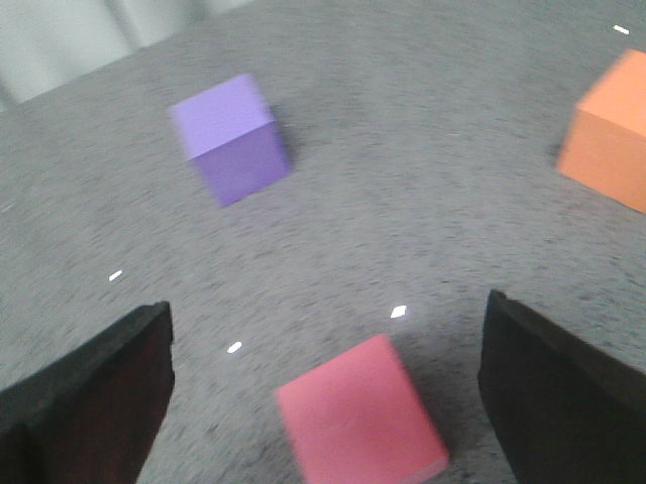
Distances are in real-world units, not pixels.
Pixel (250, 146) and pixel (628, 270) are 24.5 centimeters apart.
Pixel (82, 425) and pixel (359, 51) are 40.7 centimeters apart.
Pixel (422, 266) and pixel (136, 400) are 24.6 centimeters apart.
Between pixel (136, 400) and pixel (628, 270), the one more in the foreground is pixel (136, 400).
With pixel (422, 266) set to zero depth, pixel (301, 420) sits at -8.9 centimeters.
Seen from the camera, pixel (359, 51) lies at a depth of 43.6 centimeters.
